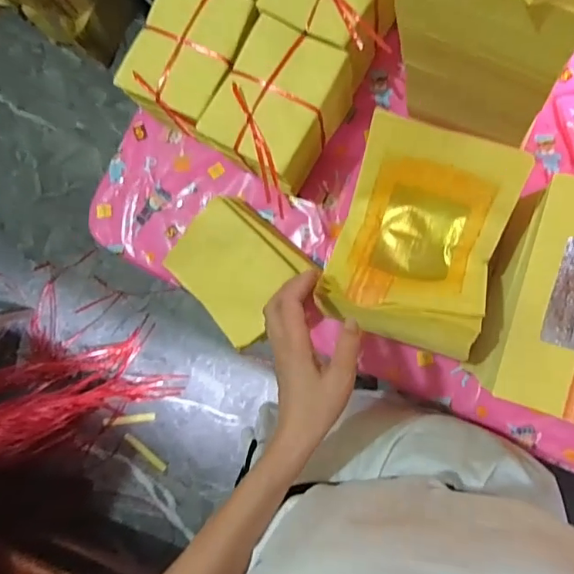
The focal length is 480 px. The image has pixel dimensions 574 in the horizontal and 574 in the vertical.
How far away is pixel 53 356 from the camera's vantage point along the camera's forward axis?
149.2cm

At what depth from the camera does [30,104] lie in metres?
1.577

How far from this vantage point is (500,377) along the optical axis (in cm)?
45.0

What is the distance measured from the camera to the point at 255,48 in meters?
0.567

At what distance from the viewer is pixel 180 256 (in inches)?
24.15

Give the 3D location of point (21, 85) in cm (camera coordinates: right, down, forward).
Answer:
(-80.6, -62.9, 158.5)

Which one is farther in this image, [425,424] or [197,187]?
[197,187]

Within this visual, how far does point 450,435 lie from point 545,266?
0.194 m

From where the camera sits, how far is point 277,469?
0.385 m

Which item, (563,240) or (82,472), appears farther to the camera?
(82,472)

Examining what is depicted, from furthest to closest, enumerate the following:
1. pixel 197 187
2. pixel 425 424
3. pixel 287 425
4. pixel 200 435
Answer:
pixel 200 435
pixel 197 187
pixel 425 424
pixel 287 425

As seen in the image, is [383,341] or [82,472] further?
[82,472]

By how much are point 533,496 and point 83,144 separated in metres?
1.520

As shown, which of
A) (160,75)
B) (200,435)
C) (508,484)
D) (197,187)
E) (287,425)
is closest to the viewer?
(287,425)

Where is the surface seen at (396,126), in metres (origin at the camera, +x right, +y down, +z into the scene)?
(0.111, -0.161, 0.466)

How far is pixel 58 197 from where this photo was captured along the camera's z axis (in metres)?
1.527

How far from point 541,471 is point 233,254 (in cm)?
41.2

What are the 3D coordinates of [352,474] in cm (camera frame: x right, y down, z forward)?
(6.5, 17.4, 45.6)

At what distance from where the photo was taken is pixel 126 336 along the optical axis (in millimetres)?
1497

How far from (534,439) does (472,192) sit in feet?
1.093

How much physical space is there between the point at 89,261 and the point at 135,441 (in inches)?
21.44

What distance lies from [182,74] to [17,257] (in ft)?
3.930

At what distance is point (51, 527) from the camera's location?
1.504 metres
